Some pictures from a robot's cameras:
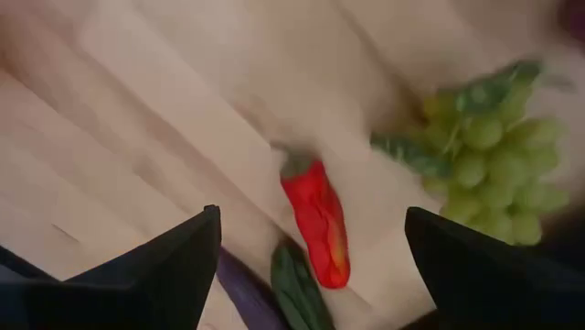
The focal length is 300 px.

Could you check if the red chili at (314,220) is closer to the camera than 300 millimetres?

Yes.

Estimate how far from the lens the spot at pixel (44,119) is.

214 millimetres.

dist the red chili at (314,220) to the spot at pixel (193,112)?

114 millimetres.

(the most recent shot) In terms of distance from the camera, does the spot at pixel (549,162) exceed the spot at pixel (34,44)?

No.

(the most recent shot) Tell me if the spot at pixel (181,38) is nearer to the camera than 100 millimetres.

No.

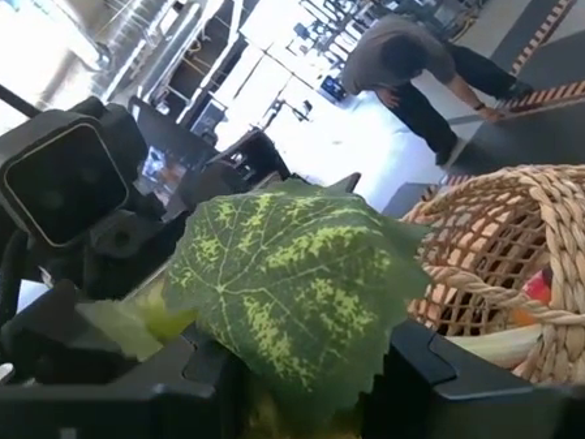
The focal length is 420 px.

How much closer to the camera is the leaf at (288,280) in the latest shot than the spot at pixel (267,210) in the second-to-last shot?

169 millimetres.

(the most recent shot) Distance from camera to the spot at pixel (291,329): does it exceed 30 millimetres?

Yes.

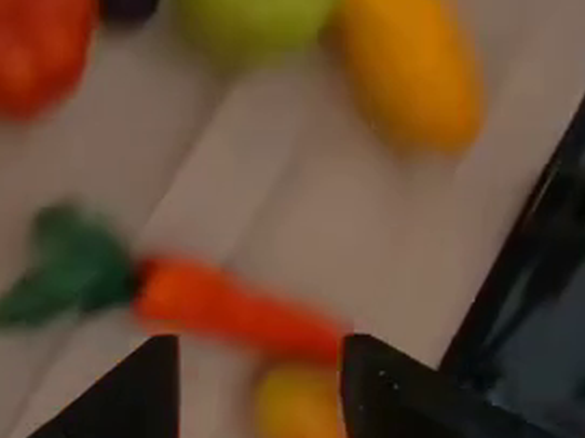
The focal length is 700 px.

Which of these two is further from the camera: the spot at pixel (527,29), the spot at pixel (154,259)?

The spot at pixel (527,29).

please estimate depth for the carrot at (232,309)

332 millimetres.

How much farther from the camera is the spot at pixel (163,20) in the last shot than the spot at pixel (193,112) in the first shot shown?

137 millimetres.

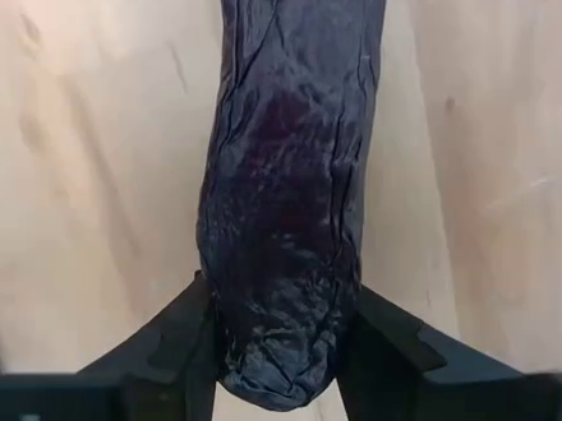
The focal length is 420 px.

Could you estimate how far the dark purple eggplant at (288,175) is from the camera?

78 millimetres.

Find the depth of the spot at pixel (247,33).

75 millimetres.

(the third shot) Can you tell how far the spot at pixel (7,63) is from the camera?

261 millimetres.

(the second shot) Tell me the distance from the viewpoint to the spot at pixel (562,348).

283 millimetres.

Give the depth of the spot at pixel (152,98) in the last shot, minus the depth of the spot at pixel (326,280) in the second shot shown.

41 millimetres.

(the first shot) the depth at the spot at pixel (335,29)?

184 millimetres.

